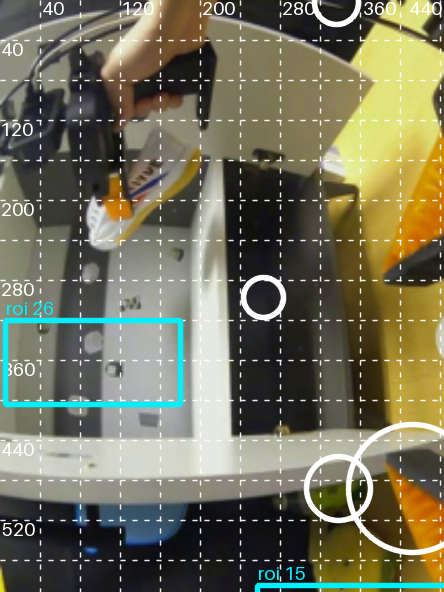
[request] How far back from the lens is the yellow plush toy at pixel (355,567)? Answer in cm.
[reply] 34.9
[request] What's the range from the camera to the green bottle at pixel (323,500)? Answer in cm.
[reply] 46.9
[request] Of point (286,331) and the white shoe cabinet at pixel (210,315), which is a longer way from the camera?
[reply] point (286,331)
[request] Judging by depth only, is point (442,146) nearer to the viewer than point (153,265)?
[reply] Yes.
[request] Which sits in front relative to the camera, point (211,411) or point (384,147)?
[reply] point (211,411)
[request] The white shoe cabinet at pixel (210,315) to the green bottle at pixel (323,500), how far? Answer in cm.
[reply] 37.1
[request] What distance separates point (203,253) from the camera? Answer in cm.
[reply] 59.8
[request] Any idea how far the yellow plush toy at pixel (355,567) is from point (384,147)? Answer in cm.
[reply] 71.6
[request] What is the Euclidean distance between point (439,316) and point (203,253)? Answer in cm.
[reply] 44.1
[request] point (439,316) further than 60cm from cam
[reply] No.
